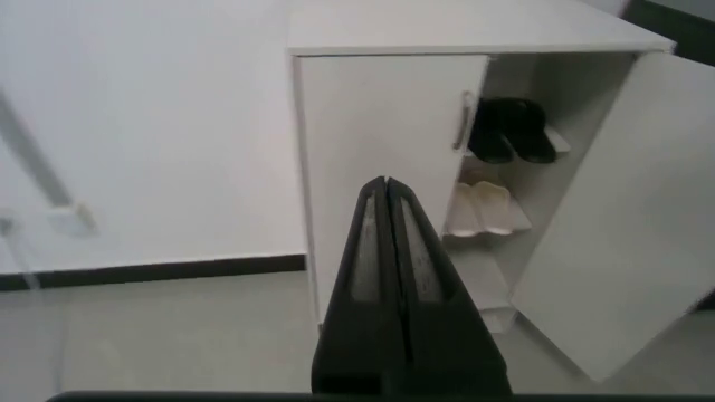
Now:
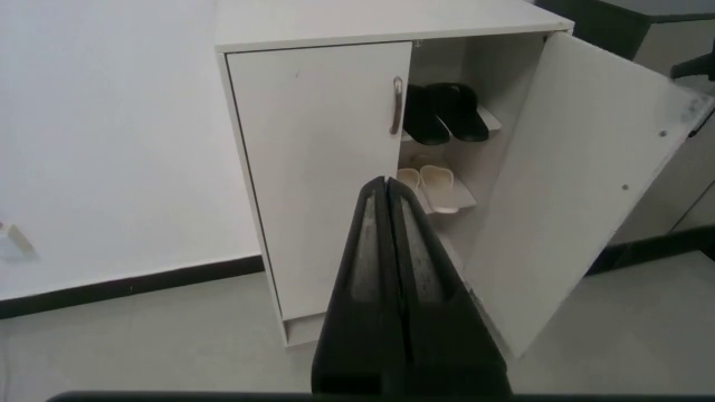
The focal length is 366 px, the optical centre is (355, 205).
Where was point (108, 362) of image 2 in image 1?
[151, 341]
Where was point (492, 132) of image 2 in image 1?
[559, 154]
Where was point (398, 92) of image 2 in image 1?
[466, 106]
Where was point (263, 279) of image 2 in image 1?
[304, 278]
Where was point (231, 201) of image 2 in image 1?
[281, 199]
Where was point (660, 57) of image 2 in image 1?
out of view
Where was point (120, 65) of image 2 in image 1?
[192, 60]
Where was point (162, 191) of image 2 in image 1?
[217, 183]
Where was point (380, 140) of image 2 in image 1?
[439, 153]
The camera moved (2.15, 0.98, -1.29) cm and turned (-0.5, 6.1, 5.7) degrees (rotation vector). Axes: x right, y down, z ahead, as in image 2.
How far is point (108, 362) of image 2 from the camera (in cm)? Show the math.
Same point in image 1: (151, 341)
Lens distortion: small
Without the rotation = (151, 341) rotated by (0.5, -6.1, -5.7) degrees = (113, 369)
Shift in y = 369 - 362 = 7 px, too small to triangulate
Depth ≈ 86.3 cm
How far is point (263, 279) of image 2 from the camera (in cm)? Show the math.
Same point in image 1: (304, 278)
Lens distortion: small
Without the rotation = (304, 278) rotated by (0.5, -6.1, -5.7) degrees = (271, 283)
Shift in x = 271 - 263 = 8 px, too small to triangulate
Depth ≈ 103.1 cm
